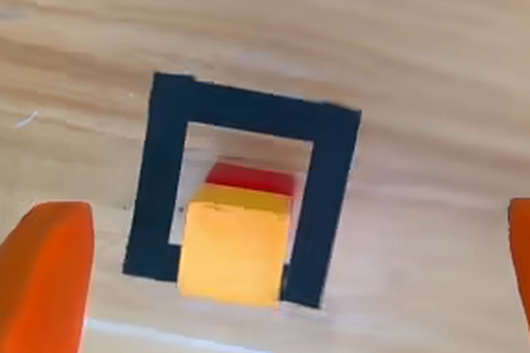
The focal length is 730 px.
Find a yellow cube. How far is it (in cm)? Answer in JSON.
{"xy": [239, 226], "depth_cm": 28.1}
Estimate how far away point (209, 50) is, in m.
0.350
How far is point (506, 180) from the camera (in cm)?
35.6
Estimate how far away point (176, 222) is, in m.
0.363
